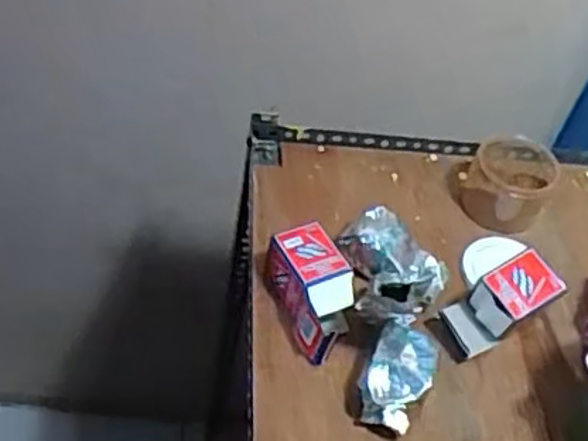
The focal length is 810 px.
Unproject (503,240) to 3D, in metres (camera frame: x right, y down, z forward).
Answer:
(0.218, 0.021, 0.862)

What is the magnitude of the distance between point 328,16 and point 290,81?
0.14m

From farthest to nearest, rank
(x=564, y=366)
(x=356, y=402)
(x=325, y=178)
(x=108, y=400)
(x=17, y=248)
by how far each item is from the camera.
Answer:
(x=108, y=400)
(x=17, y=248)
(x=325, y=178)
(x=564, y=366)
(x=356, y=402)

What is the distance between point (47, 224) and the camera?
1377 millimetres

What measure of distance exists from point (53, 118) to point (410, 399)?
0.80m

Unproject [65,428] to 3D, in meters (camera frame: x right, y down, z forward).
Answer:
(-0.480, 0.439, 1.669)

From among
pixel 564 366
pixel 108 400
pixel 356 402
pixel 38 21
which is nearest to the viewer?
pixel 356 402

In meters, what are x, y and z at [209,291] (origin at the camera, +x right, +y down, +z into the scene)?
(-0.153, 0.129, 1.454)

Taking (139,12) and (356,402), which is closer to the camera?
(356,402)

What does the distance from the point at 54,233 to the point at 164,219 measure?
8.04 inches

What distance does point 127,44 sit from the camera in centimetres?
114.9

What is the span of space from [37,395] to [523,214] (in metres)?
1.15

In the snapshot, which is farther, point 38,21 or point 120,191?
point 120,191

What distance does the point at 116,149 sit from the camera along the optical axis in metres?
1.29

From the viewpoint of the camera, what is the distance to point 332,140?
3.089 ft

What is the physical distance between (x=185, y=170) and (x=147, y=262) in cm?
21.3

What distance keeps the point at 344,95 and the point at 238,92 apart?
0.17 metres

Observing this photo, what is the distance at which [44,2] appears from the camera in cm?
107.5

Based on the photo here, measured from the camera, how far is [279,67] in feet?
3.96

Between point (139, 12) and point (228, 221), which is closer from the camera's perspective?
point (139, 12)

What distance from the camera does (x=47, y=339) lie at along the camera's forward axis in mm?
1542

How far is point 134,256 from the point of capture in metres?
1.42

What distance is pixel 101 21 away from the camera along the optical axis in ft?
3.64
